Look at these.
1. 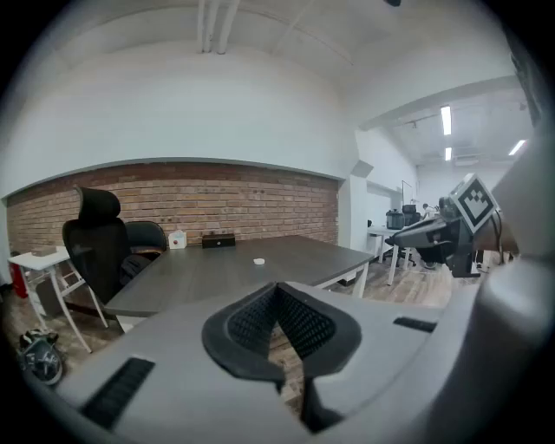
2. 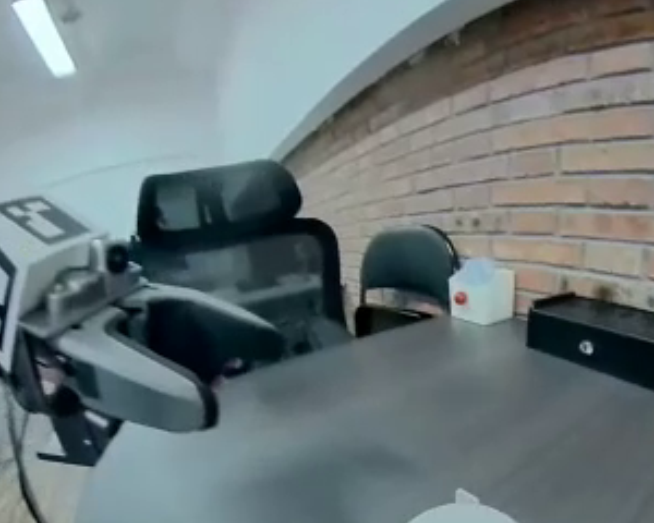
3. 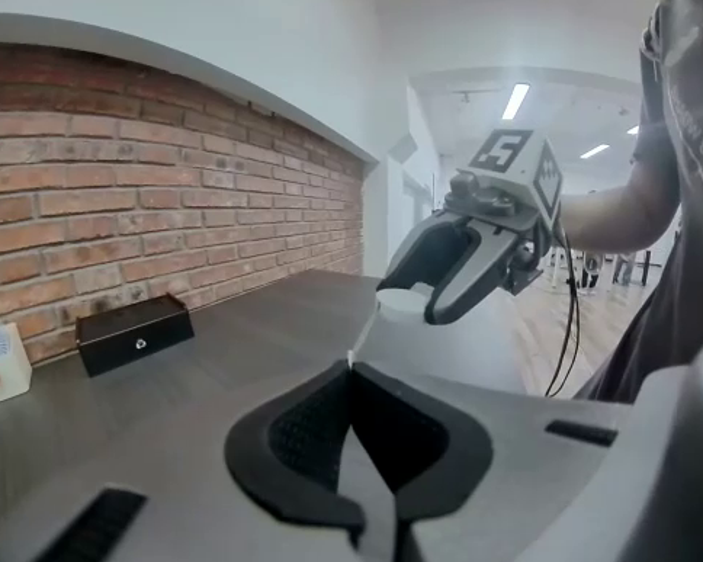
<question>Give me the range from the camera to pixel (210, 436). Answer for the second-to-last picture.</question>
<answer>Pixel (210, 436) sits about 16.0 in away.</answer>
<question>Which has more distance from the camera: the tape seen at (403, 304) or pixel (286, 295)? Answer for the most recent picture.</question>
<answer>Probably pixel (286, 295).</answer>
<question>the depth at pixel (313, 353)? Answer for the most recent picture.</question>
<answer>Estimated at 17.1 in.</answer>
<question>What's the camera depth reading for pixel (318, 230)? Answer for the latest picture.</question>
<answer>It's roughly 44.3 in from the lens.</answer>
